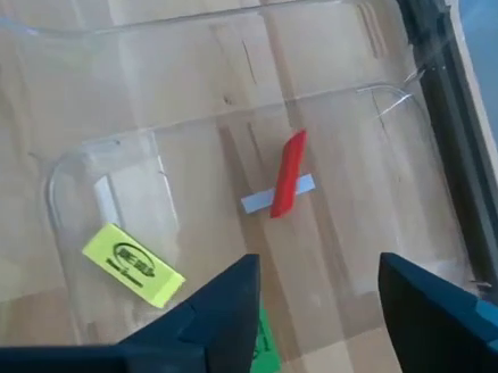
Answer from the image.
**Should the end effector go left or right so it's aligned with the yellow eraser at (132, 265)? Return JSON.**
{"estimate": "left"}

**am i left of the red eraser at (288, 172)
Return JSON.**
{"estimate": false}

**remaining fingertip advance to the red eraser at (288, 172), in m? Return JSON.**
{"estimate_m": 0.116}

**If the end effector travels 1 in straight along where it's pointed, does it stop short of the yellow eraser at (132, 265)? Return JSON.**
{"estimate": true}

